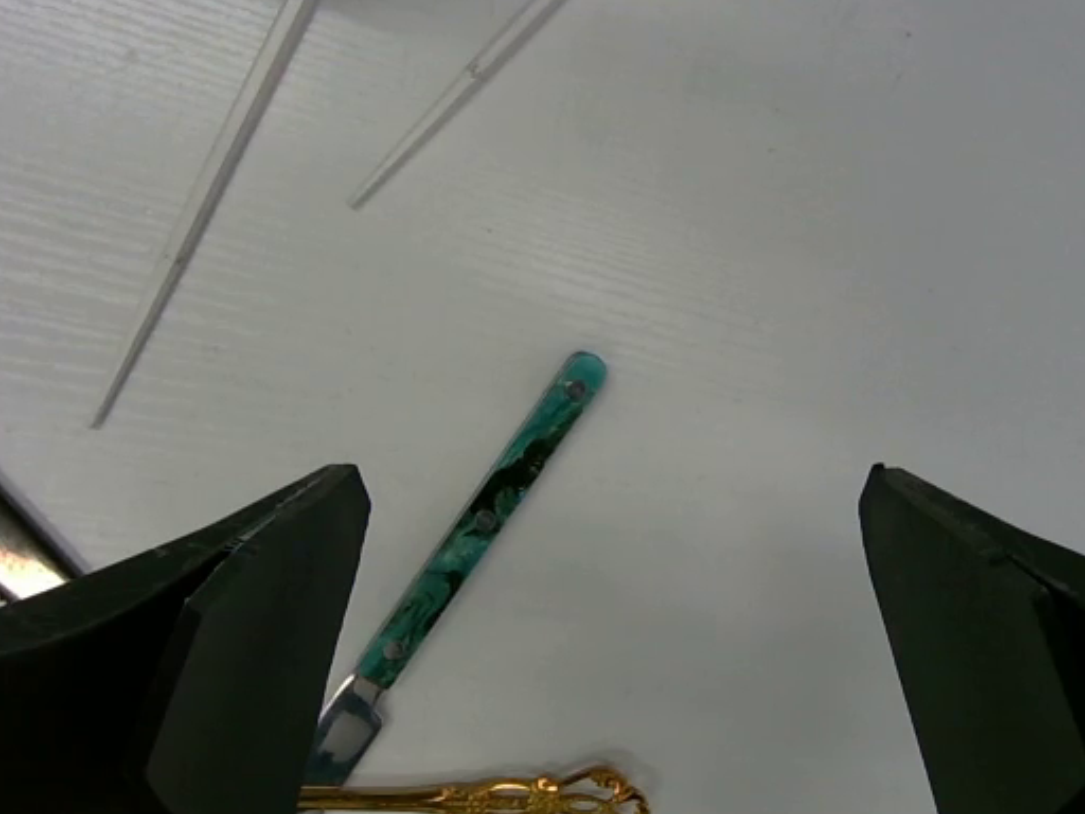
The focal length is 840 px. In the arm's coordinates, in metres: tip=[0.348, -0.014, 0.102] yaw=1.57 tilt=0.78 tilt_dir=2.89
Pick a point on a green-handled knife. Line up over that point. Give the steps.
Green-handled knife: pixel (484, 509)
Spot straight below the gripper: (532, 404)
Error right in the picture ≈ -0.016 m
Error up in the picture ≈ -0.030 m
Picture right, in the arm's axes = (cos(yaw), sin(yaw)) = (cos(1.57), sin(1.57)) = (0.001, 1.000)
Picture up, in the arm's axes = (-sin(yaw), cos(yaw)) = (-1.000, 0.001)
Move = error right * picture right + error up * picture up = -0.016 * (0.001, 1.000) + (-0.030) * (-1.000, 0.001) = (0.030, -0.016) m
Target = tip + move = (0.348, -0.014) + (0.030, -0.016) = (0.378, -0.030) m
Length of the move = sqrt(0.030^2 + (-0.016)^2) = 0.034 m
Lined up to begin with (within 0.02 m)? 0.034 >= 0.02, so no
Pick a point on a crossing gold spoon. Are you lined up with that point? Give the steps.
Crossing gold spoon: pixel (511, 795)
Spot straight below the gripper: (532, 404)
Error right in the picture ≈ -0.010 m
Error up in the picture ≈ -0.123 m
Picture right, in the arm's axes = (cos(yaw), sin(yaw)) = (cos(1.57), sin(1.57)) = (0.001, 1.000)
Picture up, in the arm's axes = (-sin(yaw), cos(yaw)) = (-1.000, 0.001)
Move = error right * picture right + error up * picture up = -0.010 * (0.001, 1.000) + (-0.123) * (-1.000, 0.001) = (0.123, -0.010) m
Target = tip + move = (0.348, -0.014) + (0.123, -0.010) = (0.471, -0.024) m
Length of the move = sqrt(0.123^2 + (-0.010)^2) = 0.123 m
Lined up (within 0.02 m)? 0.123 >= 0.02, so no
